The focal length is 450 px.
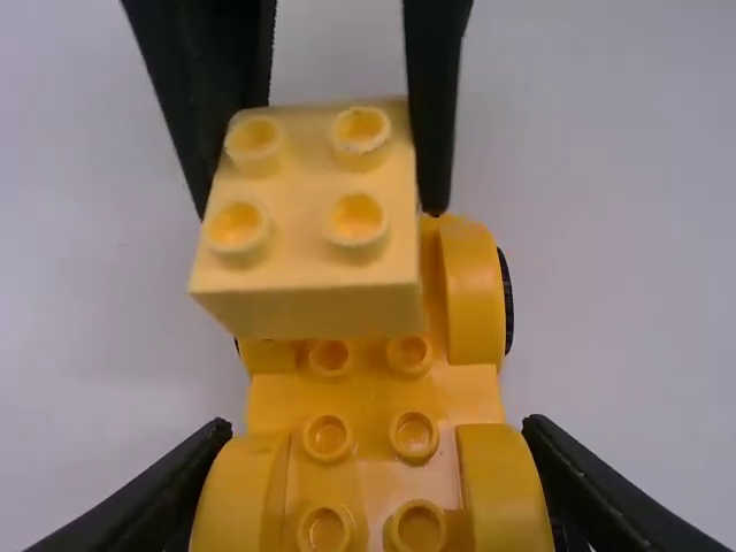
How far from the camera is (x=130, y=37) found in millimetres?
216

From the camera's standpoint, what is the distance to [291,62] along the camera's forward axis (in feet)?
0.638

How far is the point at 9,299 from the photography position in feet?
0.444

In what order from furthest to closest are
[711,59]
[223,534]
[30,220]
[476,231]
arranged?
[711,59]
[30,220]
[476,231]
[223,534]

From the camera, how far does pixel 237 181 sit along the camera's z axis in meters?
0.071

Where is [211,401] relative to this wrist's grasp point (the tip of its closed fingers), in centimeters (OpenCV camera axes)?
(-4.3, -0.3, 1.9)

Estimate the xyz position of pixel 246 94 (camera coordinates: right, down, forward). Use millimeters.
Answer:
(-26, -37, 89)

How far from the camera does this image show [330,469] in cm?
7.8

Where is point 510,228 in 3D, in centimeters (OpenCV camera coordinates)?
(4.1, -1.6, 13.8)

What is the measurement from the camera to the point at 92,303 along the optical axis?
5.23 inches

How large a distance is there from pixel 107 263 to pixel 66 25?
0.167 metres

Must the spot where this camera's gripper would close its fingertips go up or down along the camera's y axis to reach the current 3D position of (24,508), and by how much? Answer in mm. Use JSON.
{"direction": "down", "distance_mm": 18}

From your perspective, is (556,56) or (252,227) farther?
(556,56)

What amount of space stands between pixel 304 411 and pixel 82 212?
0.122 m

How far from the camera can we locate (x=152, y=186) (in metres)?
0.158

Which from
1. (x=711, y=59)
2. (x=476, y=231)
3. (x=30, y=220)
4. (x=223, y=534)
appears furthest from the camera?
(x=711, y=59)

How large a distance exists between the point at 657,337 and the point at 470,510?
0.256ft

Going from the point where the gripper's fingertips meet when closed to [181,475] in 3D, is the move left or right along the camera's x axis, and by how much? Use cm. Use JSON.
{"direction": "left", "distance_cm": 3.1}

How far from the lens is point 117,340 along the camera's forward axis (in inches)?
4.93

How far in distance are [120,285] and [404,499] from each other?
0.354ft

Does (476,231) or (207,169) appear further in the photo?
(476,231)

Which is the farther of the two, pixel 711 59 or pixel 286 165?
pixel 711 59

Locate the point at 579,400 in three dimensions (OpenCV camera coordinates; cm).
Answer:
(4.9, 2.9, 10.8)

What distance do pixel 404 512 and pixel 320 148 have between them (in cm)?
6.0

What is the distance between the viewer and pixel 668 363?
0.366 feet

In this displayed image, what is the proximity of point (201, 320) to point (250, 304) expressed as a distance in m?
0.070

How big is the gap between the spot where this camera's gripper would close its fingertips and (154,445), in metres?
0.056
